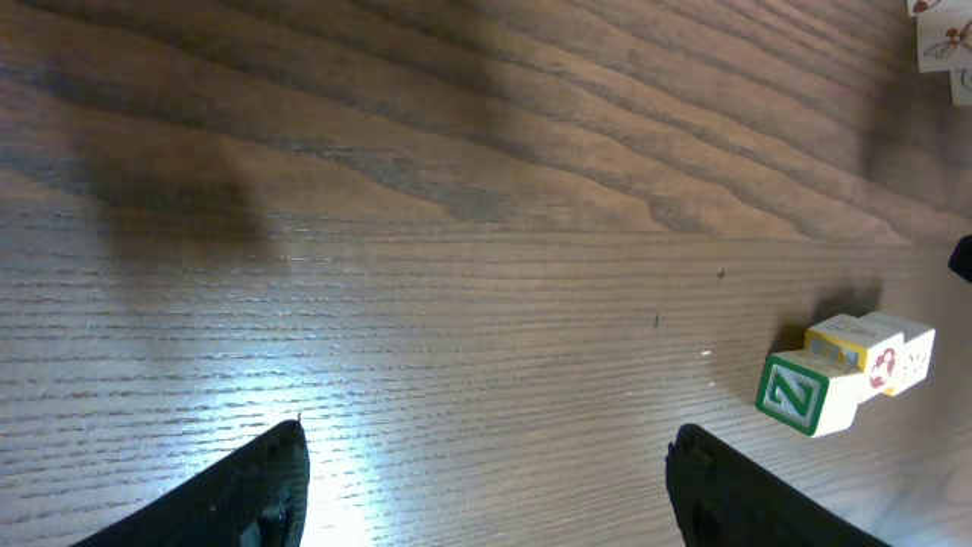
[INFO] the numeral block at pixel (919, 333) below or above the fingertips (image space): above
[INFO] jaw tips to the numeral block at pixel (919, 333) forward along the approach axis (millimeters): 138
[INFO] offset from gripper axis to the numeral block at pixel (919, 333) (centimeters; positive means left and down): (-21.8, 6.3)
